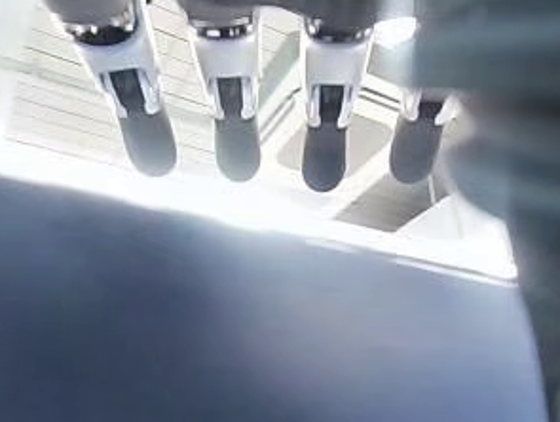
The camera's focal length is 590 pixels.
point-to-point distance the spot at x=448, y=371–the spot at x=392, y=354 (meters) = 0.014
the spot at x=52, y=276 camera depth (meters) = 0.090
the spot at x=553, y=394 vs the spot at x=428, y=270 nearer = spot at x=553, y=394
sensor-to-spot at x=92, y=358 distance (meters) = 0.086
depth to the spot at x=448, y=371 (meters) = 0.119
measured depth of the spot at x=392, y=354 (meters) = 0.115
the spot at x=171, y=287 z distance from camera (meters) = 0.099
